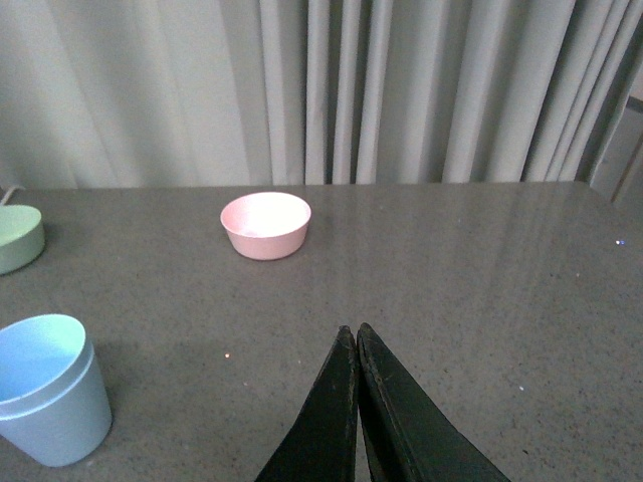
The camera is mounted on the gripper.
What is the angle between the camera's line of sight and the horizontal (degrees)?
~33 deg
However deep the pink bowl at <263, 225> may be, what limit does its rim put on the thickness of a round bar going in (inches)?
~4.4 inches
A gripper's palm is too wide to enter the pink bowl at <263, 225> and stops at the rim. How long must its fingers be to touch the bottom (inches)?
~1.6 inches
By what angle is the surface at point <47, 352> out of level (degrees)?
~72 deg
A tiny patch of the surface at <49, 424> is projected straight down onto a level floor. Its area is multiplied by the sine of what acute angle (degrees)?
~5 deg
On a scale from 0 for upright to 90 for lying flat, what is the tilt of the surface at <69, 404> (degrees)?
~4 deg
